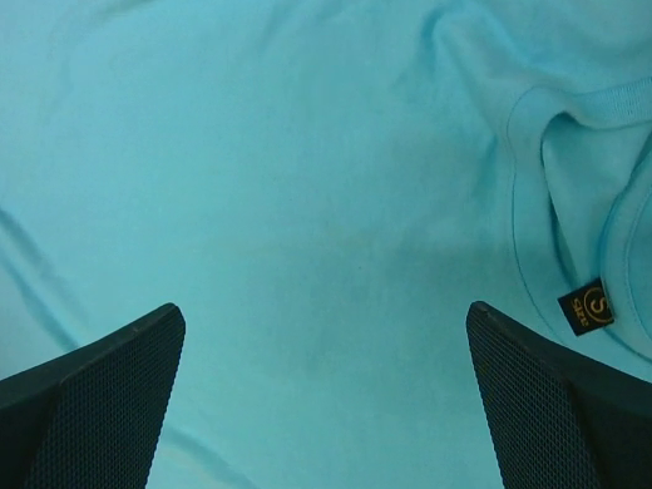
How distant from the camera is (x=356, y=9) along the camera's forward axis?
0.767ft

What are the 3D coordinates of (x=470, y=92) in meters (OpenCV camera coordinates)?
(0.064, -0.067, 0.215)

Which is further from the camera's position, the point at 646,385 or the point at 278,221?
the point at 278,221

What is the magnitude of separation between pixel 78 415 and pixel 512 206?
18.3 cm

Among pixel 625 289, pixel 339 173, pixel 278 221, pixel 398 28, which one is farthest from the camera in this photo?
pixel 278 221

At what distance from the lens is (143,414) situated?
12.0 cm

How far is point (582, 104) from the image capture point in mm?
196

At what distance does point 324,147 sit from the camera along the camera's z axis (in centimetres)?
25.2

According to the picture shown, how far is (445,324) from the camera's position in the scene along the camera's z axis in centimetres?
23.6

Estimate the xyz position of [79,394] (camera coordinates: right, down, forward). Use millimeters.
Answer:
(-46, 28, 92)

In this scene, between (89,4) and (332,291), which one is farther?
(89,4)

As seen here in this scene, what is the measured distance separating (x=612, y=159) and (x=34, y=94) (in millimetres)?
364

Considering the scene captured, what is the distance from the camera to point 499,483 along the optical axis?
0.768 ft

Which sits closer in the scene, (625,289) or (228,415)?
(625,289)

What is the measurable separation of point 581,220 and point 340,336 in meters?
0.13

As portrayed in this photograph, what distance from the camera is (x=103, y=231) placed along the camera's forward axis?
1.109 feet

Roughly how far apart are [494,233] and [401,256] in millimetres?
46

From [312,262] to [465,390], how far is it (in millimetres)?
101

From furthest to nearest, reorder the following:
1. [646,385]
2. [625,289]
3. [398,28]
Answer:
[398,28] → [625,289] → [646,385]

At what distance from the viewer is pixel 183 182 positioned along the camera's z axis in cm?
29.8

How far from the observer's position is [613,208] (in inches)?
7.47

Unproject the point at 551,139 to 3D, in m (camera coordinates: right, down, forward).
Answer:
(0.091, -0.042, 0.196)

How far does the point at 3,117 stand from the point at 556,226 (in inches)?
15.22
